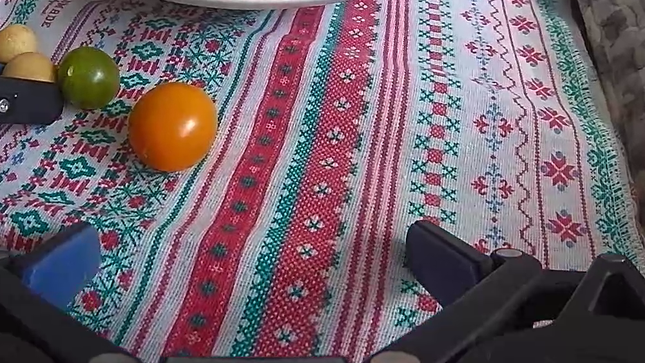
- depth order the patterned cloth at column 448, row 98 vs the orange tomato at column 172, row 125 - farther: patterned cloth
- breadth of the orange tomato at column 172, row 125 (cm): 3.4
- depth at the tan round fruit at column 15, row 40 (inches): 8.2
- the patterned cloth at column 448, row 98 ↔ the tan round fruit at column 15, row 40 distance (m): 0.200
